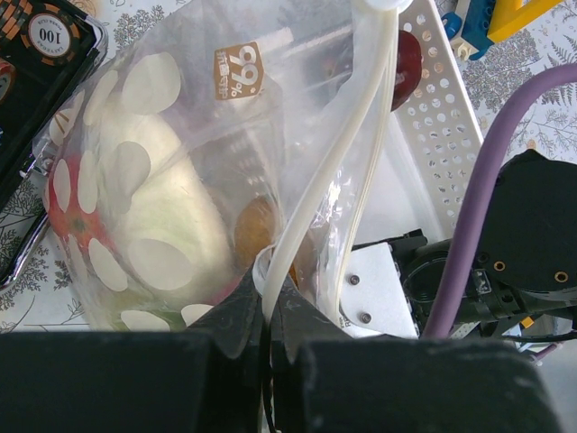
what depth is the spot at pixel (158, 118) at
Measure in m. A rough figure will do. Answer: Around 0.14m.
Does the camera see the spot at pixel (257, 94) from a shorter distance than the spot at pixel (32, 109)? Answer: Yes
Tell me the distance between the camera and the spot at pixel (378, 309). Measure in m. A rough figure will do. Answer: It's 0.20m away.
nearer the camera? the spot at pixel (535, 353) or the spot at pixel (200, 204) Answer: The spot at pixel (200, 204), it seems.
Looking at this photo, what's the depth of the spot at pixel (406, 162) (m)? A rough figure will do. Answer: 0.43m or so.
